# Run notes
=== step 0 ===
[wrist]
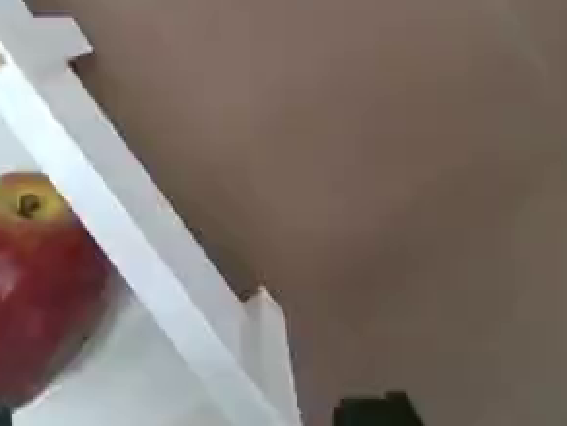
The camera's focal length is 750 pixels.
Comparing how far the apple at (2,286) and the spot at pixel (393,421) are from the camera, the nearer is the spot at pixel (393,421).
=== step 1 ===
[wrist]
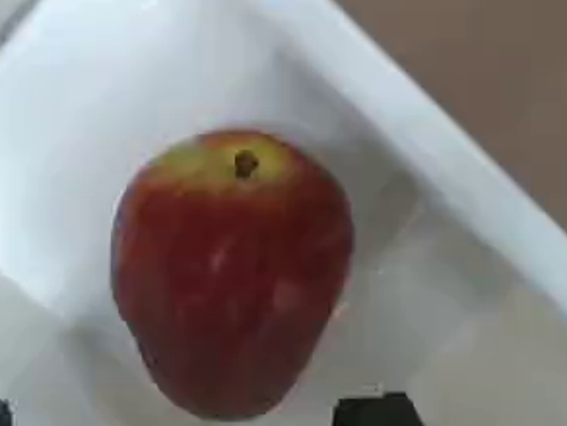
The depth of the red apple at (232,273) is 199 mm.
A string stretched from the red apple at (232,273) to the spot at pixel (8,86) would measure 108 mm.
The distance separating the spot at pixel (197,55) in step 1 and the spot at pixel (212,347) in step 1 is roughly 99 mm.
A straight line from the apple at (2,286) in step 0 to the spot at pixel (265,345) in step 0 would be 94 mm long.
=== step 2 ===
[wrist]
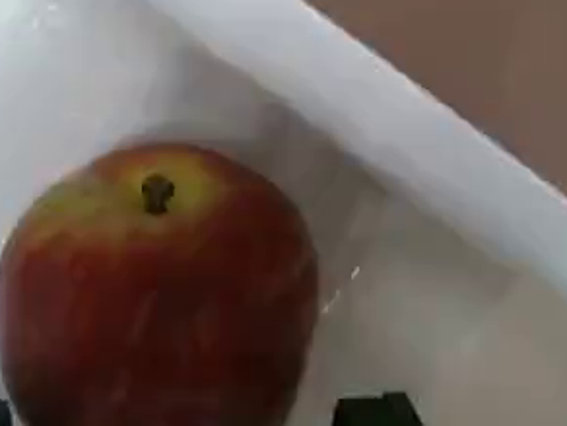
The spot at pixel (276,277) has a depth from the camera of 155 mm.
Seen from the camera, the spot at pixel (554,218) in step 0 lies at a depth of 322 mm.
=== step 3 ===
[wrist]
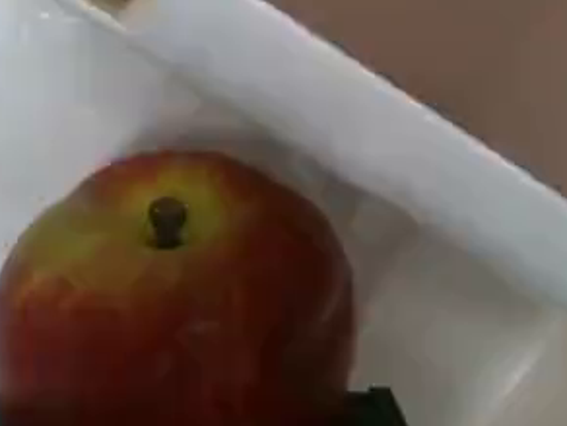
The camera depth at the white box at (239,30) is 76 mm.
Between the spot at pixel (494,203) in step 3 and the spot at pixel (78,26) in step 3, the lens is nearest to the spot at pixel (494,203) in step 3.
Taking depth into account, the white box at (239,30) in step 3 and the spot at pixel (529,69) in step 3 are 144 mm apart.
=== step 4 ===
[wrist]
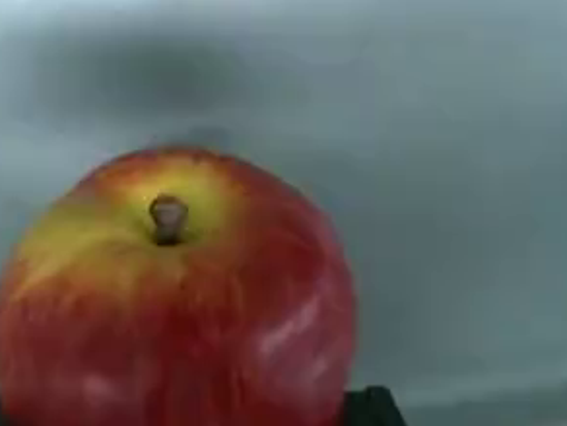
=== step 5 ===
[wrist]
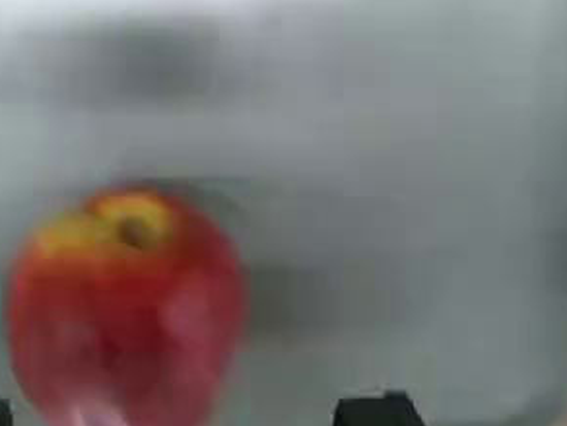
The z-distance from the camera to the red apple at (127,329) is 206 mm.
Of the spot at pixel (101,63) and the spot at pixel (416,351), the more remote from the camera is the spot at pixel (416,351).
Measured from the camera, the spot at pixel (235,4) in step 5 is 253 mm away.
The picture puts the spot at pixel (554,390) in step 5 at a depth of 317 mm.
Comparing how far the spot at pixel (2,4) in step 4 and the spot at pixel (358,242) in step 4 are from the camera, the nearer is the spot at pixel (2,4) in step 4.
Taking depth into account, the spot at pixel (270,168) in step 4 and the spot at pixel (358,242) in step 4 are 37 mm apart.
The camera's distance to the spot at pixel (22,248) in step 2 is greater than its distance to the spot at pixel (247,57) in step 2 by 62 mm.
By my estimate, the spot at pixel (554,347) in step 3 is 219 mm from the camera.
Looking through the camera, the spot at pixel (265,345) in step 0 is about 274 mm away.
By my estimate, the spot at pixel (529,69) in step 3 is 201 mm from the camera.
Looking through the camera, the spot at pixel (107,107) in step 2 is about 192 mm away.
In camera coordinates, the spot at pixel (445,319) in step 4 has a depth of 250 mm.
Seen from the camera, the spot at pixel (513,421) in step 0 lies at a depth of 344 mm.
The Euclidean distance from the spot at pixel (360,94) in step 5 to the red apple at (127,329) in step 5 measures 120 mm.
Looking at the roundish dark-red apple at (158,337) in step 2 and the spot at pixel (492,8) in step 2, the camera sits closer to the roundish dark-red apple at (158,337) in step 2.
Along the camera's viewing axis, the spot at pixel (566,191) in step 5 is 294 mm out.
